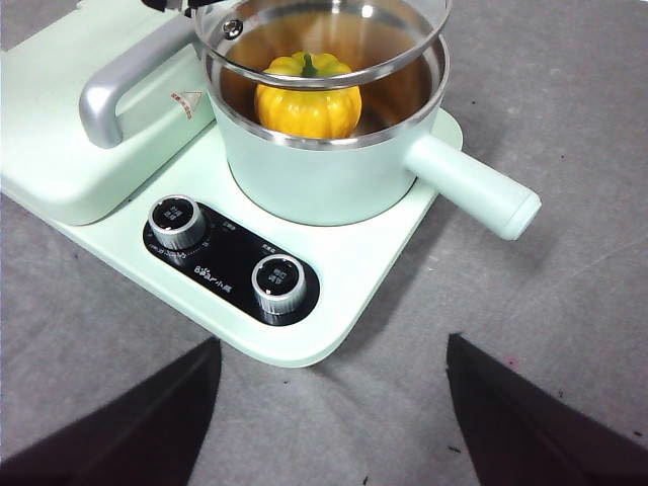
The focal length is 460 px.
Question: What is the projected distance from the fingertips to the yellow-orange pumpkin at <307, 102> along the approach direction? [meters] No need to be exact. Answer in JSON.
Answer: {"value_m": 0.23}

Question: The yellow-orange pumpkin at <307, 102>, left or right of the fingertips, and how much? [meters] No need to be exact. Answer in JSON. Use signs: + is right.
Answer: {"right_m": -0.02}

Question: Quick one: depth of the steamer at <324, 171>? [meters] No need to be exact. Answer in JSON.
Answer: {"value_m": 0.27}

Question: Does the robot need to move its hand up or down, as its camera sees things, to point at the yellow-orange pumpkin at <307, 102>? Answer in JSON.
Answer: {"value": "up"}

